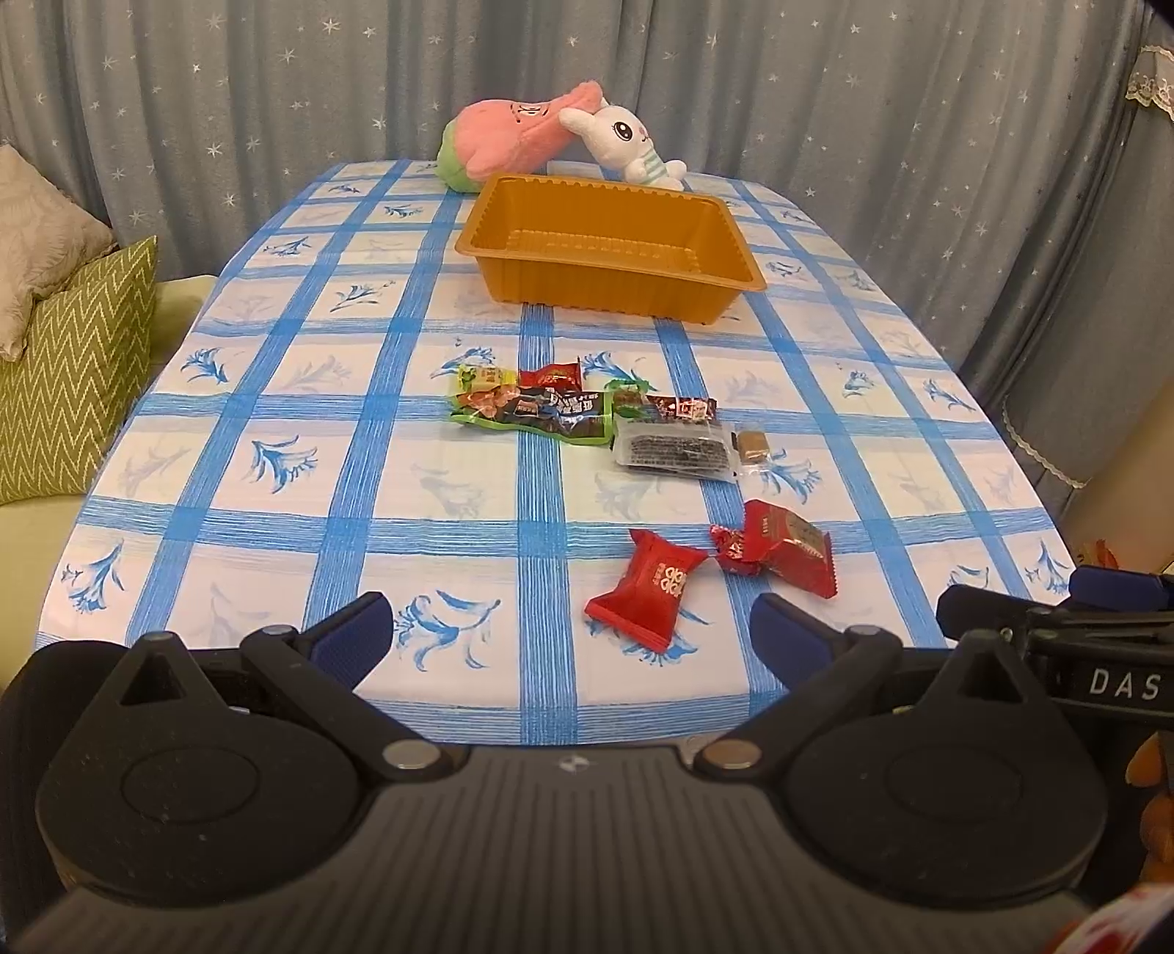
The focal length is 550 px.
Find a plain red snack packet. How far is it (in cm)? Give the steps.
Position in the image: (642, 607)
Endpoints: (623, 633), (671, 543)
Span in pixels = √((671 − 623)² + (633 − 543)²) = 102 px
Physical span ≈ 5.6 cm
Distance from the camera = focal length × physical span ÷ span in pixels = 550 × 5.6 ÷ 102 = 30.2 cm
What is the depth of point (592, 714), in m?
0.251
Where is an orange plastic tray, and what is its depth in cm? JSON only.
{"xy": [646, 246], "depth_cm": 60.1}
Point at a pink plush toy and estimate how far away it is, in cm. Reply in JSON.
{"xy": [491, 137], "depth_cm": 61.8}
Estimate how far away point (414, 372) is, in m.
0.416
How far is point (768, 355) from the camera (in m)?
0.482
